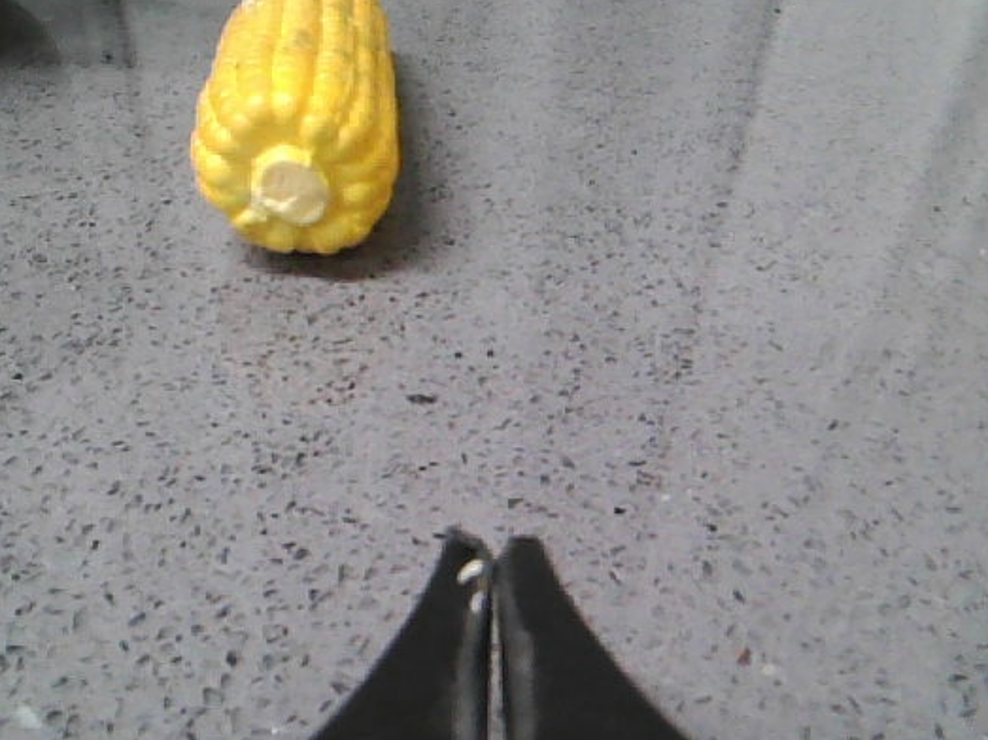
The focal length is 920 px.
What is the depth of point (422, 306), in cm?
22.8
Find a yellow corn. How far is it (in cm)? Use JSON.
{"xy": [293, 142], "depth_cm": 21.0}
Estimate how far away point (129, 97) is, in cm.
31.1
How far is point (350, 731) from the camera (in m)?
0.07
